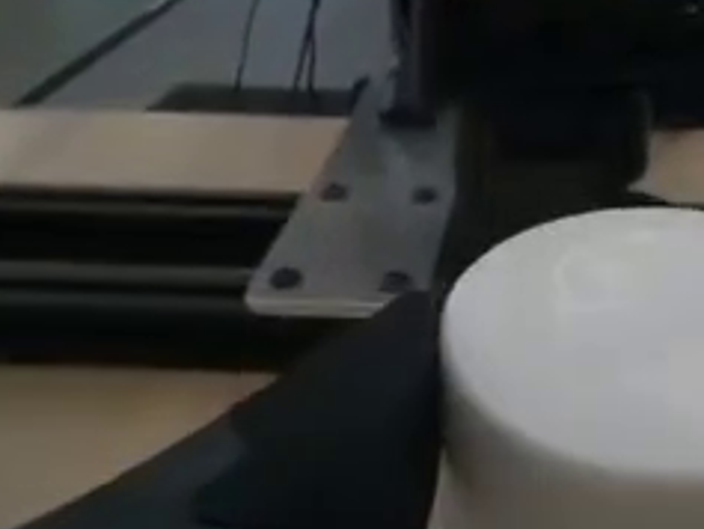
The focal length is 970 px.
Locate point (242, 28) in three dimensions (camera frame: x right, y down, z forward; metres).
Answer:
(-0.332, -0.748, 3.139)

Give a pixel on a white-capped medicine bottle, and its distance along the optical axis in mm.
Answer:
(669, 408), 84 mm

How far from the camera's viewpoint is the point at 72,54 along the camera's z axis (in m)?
3.02

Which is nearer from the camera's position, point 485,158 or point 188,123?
point 485,158

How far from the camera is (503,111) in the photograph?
0.26m

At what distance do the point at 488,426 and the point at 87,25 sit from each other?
3349 millimetres

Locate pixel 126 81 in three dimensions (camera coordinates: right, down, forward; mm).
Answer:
(-595, -506, 2802)

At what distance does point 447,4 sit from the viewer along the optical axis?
0.24 meters

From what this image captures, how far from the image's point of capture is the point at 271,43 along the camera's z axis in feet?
9.89

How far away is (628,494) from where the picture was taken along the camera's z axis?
0.08 metres

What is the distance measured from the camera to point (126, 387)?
0.29 m

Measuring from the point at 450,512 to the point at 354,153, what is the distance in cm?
24.8

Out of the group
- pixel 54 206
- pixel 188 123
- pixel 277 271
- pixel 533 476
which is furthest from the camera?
pixel 188 123

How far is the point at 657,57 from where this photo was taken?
0.24 metres

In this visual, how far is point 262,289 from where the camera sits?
280 millimetres

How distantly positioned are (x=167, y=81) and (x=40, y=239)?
8.295ft

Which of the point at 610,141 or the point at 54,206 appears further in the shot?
the point at 54,206

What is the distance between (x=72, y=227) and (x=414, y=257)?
11.9cm
